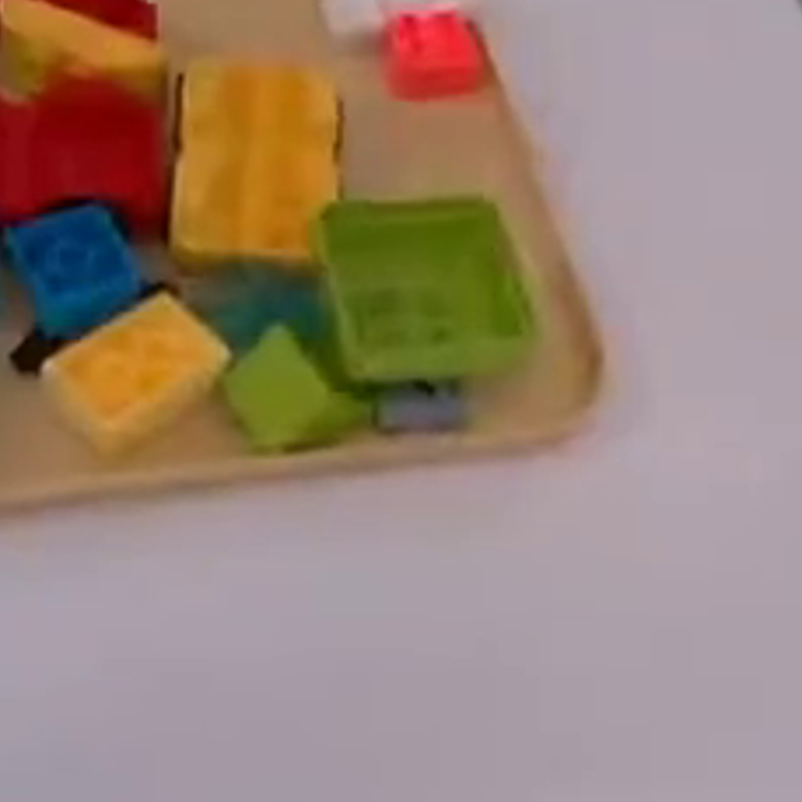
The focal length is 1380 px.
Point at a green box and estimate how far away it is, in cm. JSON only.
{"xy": [422, 271], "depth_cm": 46.7}
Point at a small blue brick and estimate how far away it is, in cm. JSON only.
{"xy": [78, 271], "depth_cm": 43.7}
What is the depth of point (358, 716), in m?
0.403
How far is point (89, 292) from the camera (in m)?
0.433
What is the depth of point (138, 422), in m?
0.418
